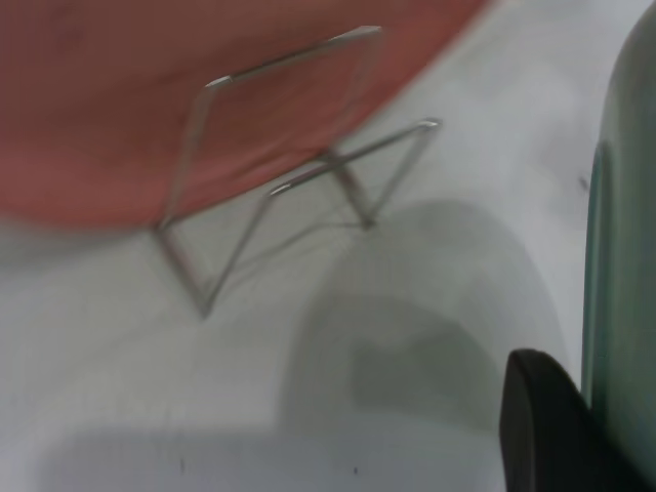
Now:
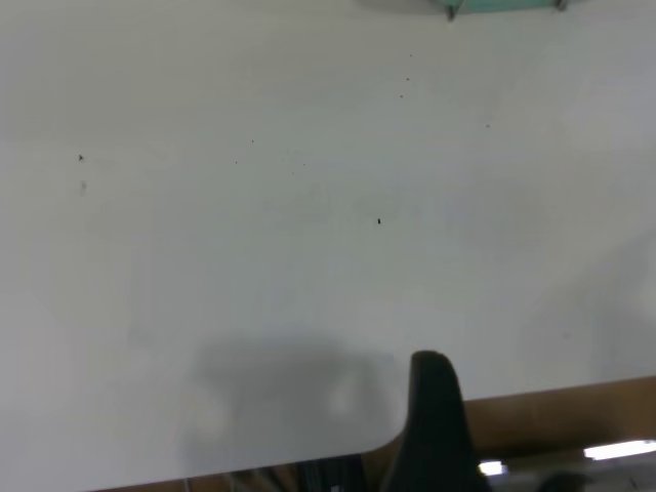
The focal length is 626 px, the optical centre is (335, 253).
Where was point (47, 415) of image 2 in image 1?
out of view
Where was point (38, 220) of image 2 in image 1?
out of view
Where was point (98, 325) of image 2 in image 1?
out of view
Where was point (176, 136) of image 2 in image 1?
out of view
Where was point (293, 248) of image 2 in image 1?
out of view
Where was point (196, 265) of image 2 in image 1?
out of view
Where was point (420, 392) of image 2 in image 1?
on the gripper
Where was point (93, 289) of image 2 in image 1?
out of view
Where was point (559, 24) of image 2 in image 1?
[519, 31]
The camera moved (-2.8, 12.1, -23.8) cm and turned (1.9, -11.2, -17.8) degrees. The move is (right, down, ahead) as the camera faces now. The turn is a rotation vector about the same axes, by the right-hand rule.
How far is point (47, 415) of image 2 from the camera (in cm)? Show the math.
Same point in image 1: out of view, so can't triangulate
Depth ≈ 39.9 cm
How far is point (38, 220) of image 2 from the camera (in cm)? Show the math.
Same point in image 1: out of view, so can't triangulate
Depth ≈ 42.3 cm
